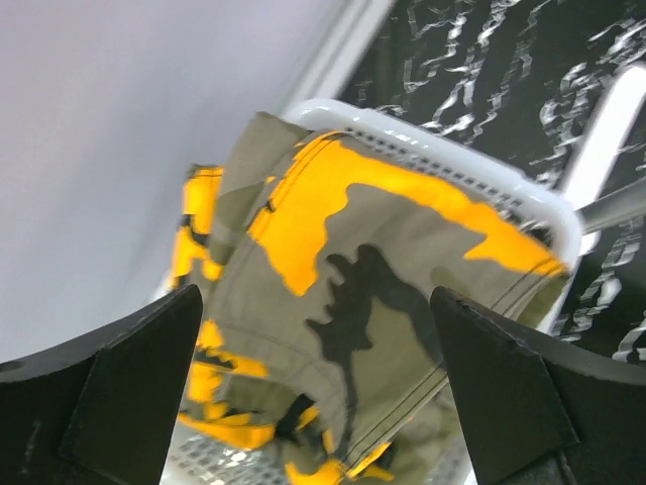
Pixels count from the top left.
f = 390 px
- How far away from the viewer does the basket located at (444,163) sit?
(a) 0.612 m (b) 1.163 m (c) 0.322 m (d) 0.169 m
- c
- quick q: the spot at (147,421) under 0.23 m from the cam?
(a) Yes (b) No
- a
